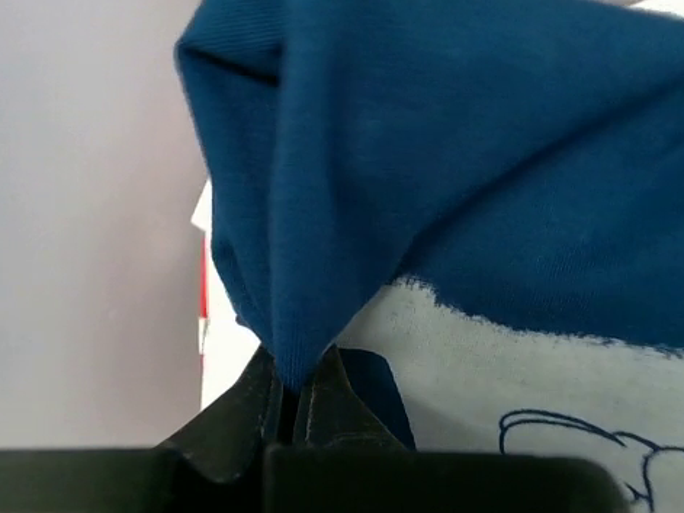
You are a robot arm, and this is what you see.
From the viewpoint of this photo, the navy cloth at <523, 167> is 0.151 metres away.
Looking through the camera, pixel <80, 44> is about 0.242 metres away.
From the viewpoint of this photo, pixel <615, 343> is 0.147 metres away.
